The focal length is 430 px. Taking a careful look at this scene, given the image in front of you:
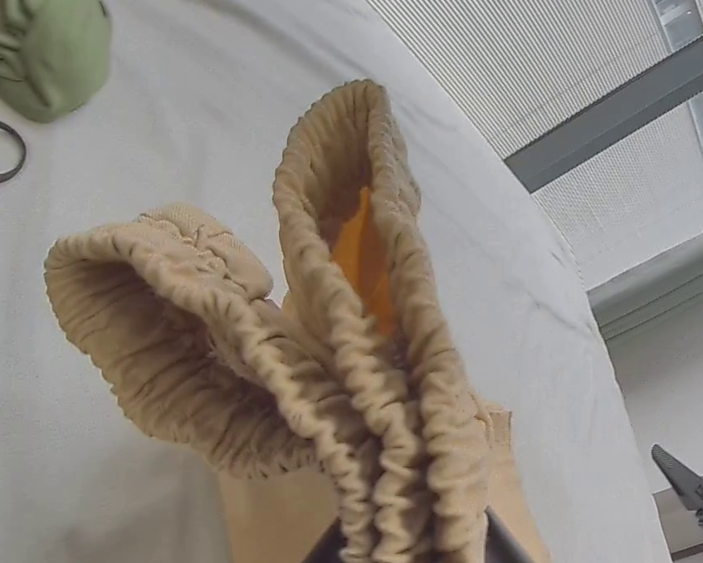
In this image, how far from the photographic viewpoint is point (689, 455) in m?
1.471

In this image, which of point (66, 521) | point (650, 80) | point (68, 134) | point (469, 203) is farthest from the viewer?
point (650, 80)

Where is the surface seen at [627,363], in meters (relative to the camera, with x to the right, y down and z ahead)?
(1.339, 0.410, 1.824)

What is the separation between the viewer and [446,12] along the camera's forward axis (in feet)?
3.494

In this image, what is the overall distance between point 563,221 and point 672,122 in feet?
1.807

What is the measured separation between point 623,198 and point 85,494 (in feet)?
5.781

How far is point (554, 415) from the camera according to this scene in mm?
572

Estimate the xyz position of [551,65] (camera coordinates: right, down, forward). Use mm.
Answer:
(616, -687, 1169)

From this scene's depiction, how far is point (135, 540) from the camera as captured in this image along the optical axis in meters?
0.160

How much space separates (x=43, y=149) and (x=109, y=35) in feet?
0.286

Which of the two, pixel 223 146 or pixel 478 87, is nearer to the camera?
pixel 223 146

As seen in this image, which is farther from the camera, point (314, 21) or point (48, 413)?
point (314, 21)

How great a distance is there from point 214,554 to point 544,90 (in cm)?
146.7

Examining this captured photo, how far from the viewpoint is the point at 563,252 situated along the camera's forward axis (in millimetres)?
1404

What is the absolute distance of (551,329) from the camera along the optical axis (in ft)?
2.538

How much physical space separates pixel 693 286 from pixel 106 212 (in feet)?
7.067

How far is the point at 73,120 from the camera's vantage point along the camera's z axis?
0.226m

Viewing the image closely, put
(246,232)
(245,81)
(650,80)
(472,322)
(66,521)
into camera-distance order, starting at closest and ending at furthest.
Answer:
(66,521), (246,232), (245,81), (472,322), (650,80)

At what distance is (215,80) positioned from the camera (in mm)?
338

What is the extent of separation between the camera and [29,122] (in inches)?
8.02

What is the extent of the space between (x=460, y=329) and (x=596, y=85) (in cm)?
123.6

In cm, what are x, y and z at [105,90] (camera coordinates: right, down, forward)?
(-16.4, -12.2, 25.1)

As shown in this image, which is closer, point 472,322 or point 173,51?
point 173,51
